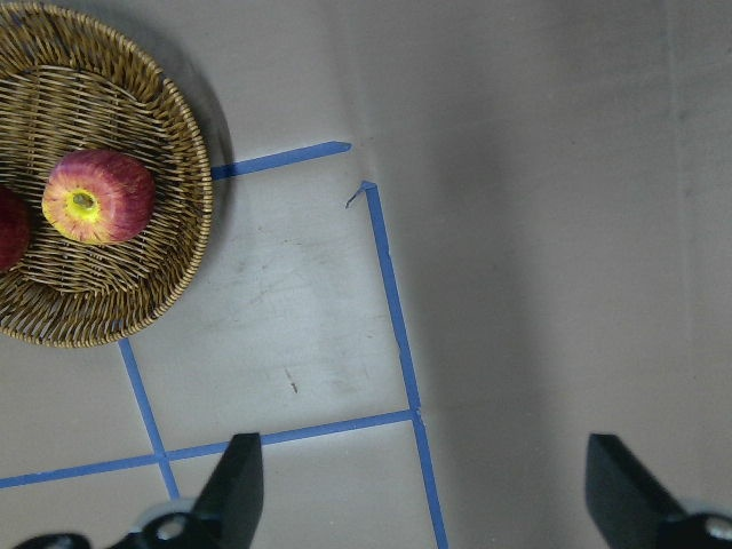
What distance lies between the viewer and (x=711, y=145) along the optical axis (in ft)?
1.328

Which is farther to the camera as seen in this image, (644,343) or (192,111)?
(644,343)

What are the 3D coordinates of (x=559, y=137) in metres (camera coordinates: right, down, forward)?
(0.140, -0.103, 0.406)

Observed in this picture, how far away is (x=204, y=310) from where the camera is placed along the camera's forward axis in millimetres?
450

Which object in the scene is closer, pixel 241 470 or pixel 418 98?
pixel 241 470

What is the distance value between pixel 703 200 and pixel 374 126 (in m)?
0.263

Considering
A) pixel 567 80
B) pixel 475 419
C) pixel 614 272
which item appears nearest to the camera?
pixel 567 80

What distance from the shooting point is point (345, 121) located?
40.8 centimetres

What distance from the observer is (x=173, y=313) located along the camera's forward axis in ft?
1.482

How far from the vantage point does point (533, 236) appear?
1.398 feet

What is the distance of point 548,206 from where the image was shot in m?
0.420

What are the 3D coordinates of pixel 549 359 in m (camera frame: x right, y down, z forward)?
(0.147, 0.073, 0.453)

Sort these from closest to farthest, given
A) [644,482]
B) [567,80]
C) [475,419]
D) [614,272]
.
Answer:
[644,482] < [567,80] < [614,272] < [475,419]

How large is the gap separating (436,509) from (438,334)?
0.566 ft

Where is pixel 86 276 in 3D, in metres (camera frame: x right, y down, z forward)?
(-0.237, 0.002, 0.436)

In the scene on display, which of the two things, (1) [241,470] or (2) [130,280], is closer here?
(1) [241,470]

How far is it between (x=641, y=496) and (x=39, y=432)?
1.751 ft

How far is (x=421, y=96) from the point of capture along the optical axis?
15.80 inches

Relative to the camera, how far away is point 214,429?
1.571ft

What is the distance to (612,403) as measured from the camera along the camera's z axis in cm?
46.2

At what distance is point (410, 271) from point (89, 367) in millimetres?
293

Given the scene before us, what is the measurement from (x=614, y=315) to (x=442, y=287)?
5.71 inches

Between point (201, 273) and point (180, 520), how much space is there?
36.1cm
